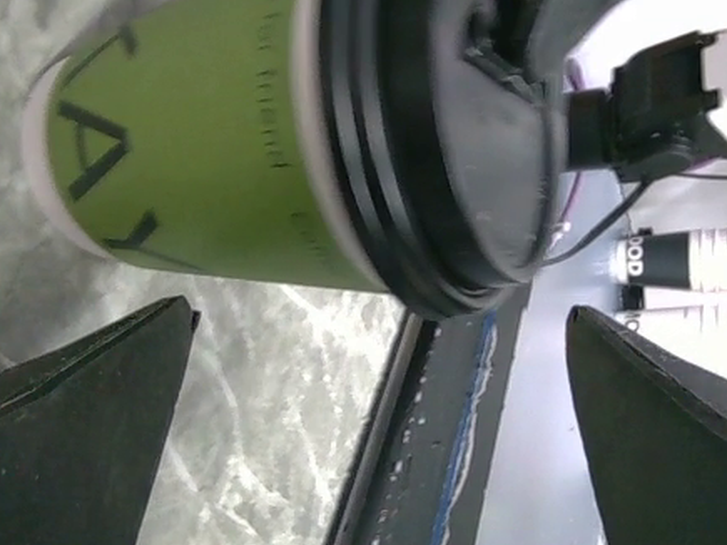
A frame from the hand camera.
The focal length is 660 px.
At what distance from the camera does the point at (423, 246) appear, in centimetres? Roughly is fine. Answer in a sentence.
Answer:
That's 11 cm.
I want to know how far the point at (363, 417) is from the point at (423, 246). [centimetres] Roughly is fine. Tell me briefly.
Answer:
Somewhere around 21 cm.
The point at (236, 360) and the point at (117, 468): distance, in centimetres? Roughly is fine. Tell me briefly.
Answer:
Best guess: 12 cm.
